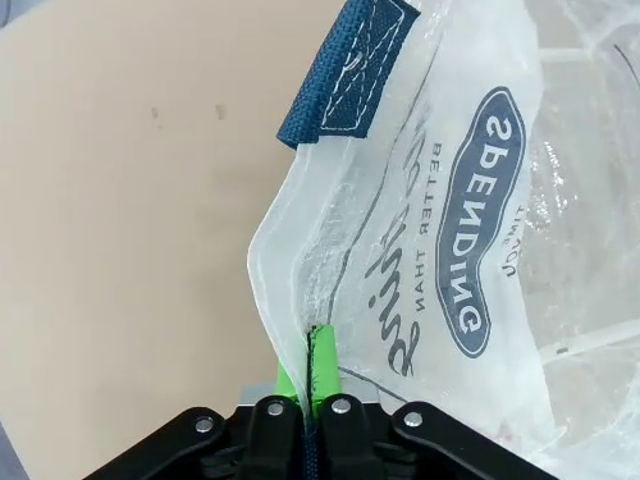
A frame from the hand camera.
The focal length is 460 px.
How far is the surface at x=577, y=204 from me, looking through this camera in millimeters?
317 mm, roughly.
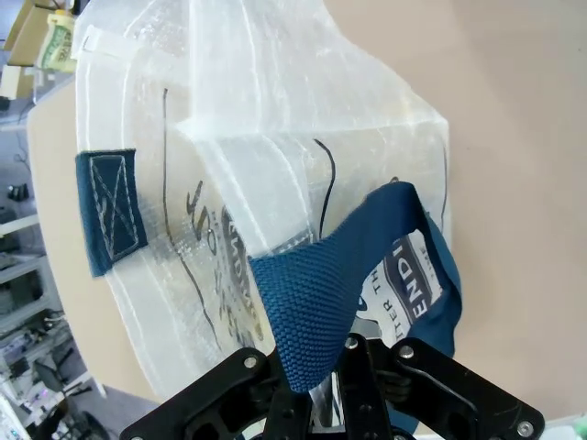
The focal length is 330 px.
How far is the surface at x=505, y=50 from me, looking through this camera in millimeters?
269 mm, roughly.
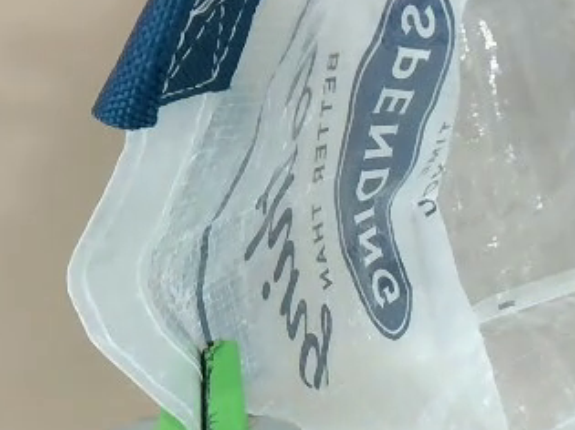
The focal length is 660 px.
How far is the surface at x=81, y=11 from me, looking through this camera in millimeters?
317 mm, roughly.
